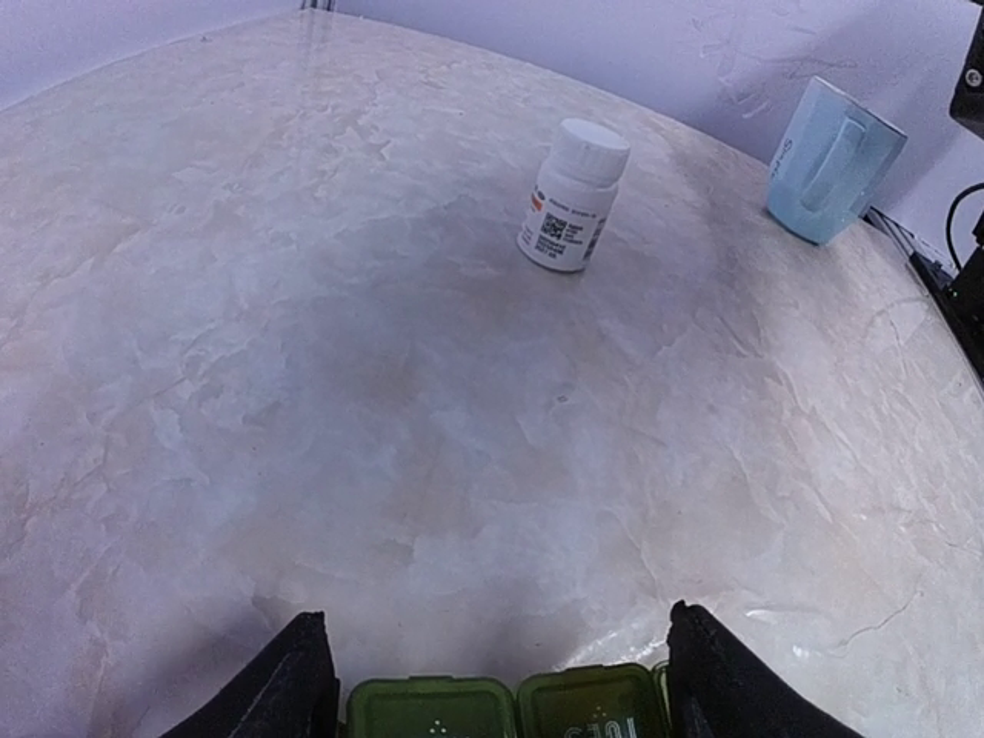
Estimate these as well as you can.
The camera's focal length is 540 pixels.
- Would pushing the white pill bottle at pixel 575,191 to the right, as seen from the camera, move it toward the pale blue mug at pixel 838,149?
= yes
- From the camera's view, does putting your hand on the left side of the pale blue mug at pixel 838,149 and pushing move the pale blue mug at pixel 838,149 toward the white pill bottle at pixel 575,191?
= no
